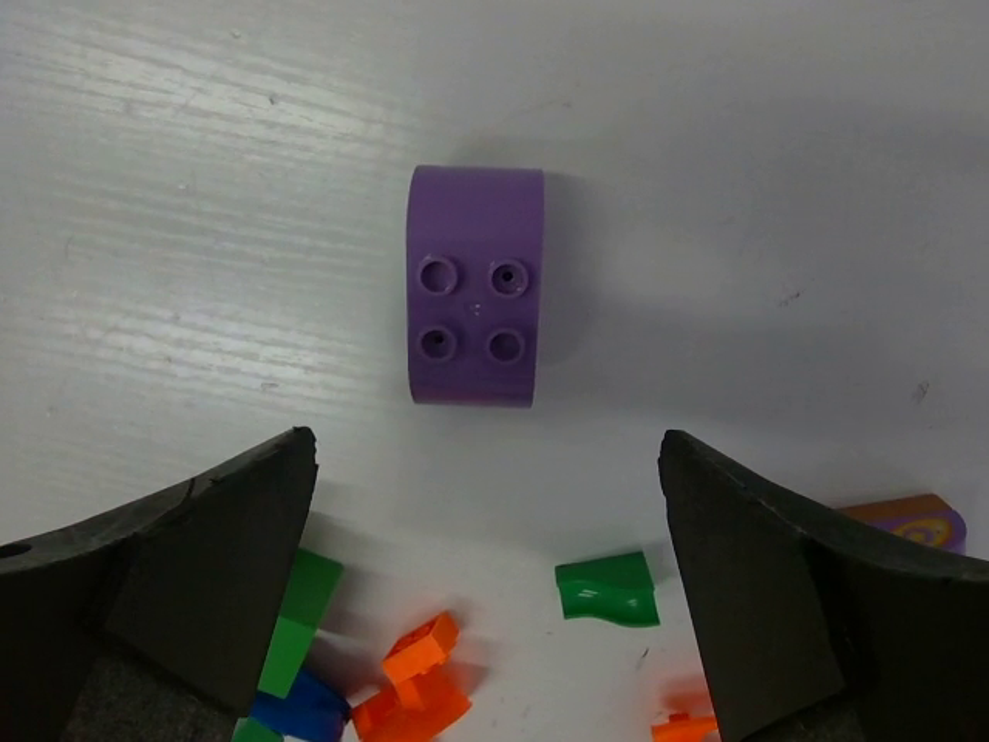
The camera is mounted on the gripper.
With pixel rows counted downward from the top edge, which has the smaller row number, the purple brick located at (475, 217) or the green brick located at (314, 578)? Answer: the purple brick
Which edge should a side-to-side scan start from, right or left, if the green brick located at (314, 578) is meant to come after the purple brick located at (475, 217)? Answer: right
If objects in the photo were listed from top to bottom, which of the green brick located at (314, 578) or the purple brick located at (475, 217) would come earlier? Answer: the purple brick
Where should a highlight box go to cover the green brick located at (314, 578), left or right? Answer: left
